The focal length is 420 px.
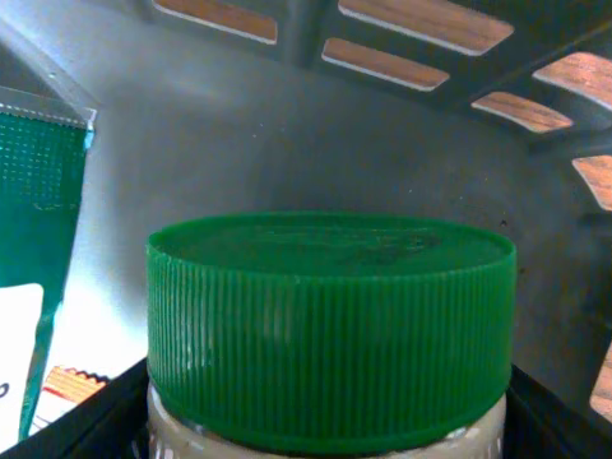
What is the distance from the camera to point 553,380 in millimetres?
116

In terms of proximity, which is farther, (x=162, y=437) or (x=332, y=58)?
(x=332, y=58)

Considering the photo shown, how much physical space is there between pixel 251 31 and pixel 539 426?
3.54 inches

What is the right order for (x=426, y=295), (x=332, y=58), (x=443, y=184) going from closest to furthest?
(x=426, y=295), (x=332, y=58), (x=443, y=184)

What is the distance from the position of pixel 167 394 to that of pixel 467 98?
0.09 meters

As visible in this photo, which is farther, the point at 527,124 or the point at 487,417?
the point at 527,124

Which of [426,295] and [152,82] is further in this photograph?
[152,82]

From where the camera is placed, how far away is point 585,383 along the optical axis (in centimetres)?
11.1

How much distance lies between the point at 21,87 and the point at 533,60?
0.11 meters

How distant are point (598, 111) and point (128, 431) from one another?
10.6 centimetres

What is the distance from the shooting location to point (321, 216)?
112 mm

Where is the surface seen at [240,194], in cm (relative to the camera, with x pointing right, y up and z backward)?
(-1.8, 1.0, -11.4)

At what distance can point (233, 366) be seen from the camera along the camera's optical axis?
60 mm

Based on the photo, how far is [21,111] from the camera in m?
0.10

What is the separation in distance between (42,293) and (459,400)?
0.10m

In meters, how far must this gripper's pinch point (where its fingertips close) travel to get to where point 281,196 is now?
0.05

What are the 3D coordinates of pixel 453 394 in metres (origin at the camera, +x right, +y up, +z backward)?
(0.022, -0.025, -0.060)

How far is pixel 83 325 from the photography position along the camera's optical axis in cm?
11.7

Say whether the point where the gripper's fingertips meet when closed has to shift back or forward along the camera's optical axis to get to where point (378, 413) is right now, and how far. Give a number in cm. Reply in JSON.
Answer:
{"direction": "back", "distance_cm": 3.8}

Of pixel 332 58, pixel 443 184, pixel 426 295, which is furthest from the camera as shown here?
pixel 443 184

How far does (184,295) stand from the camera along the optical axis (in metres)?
0.06

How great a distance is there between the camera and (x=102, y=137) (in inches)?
4.35

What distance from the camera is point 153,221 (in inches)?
4.52

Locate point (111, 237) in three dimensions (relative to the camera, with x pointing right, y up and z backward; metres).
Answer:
(-0.053, -0.002, -0.115)

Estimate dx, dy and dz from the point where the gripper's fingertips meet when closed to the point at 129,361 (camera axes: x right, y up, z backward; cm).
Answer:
(-5.4, -0.4, -2.5)

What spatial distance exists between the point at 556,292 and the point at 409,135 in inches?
2.41

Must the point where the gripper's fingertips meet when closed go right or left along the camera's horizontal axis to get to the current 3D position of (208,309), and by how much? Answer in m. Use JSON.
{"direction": "left", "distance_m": 0.018}
